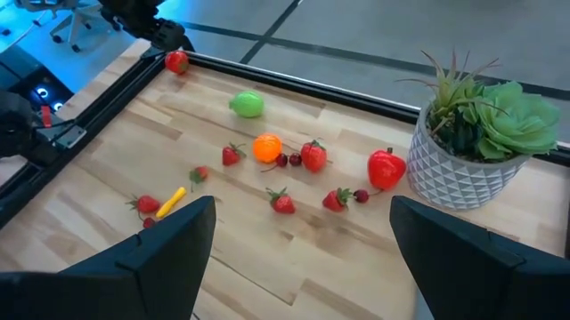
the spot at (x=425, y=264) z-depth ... 87 mm
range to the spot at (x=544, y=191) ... 412 mm
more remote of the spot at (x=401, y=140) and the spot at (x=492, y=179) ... the spot at (x=401, y=140)
